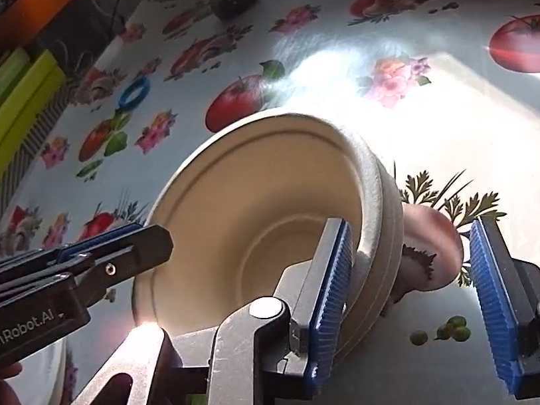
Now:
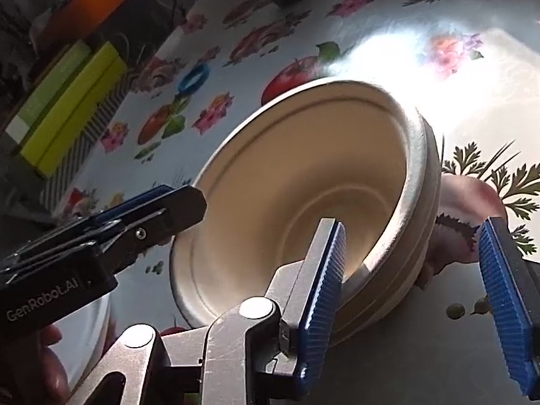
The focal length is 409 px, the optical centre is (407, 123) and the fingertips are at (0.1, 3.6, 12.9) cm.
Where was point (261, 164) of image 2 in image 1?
[212, 196]
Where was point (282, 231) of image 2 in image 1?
[239, 260]
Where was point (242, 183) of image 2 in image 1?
[196, 213]
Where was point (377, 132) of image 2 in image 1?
[328, 165]
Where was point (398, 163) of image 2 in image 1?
[352, 196]
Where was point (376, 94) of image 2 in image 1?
[326, 129]
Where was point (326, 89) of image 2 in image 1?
[276, 121]
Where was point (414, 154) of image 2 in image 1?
[369, 186]
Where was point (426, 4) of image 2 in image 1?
[371, 24]
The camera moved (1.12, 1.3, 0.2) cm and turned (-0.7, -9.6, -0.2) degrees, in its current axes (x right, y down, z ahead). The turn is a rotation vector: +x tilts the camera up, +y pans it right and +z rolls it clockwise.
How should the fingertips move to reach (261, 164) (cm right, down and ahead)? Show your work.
Same point in image 1: (212, 196)
Lens distortion: too large to triangulate
Estimated depth: about 20.5 cm
Right of the camera: about -7.7 cm
Down from the camera: about 2.1 cm
Offset = (right, down, depth) - fingertips = (-7.7, 2.1, 20.5) - (0.1, 3.6, 12.9) = (-7.8, -1.5, 7.6) cm
Between the fingers? no
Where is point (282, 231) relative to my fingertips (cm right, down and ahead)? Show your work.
Same point in image 1: (239, 260)
Lens distortion: too large to triangulate
Estimated depth: about 20.2 cm
Right of the camera: about -6.5 cm
Down from the camera: about 5.6 cm
Offset = (right, down, depth) - fingertips = (-6.5, 5.6, 20.2) - (0.1, 3.6, 12.9) = (-6.6, 2.0, 7.3) cm
Between the fingers? no
